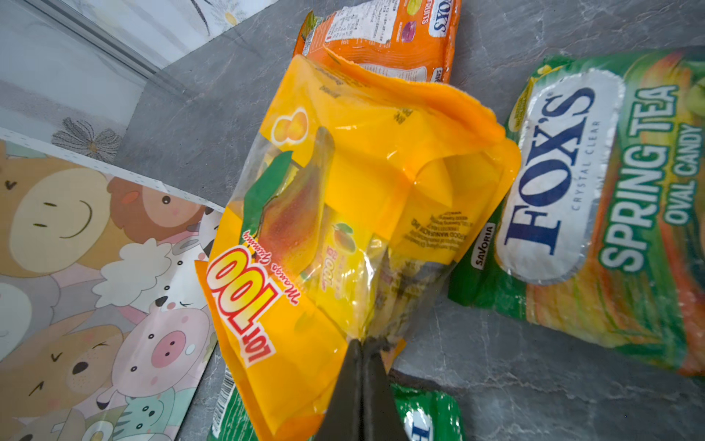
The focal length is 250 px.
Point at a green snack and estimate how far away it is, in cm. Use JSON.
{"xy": [584, 258], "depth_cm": 9.6}
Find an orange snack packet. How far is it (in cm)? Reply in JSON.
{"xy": [393, 35], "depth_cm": 19.2}
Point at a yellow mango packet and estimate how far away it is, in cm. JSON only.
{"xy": [363, 187], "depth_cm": 10.0}
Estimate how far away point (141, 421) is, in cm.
19.0
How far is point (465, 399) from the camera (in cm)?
12.7
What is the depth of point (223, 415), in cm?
15.6
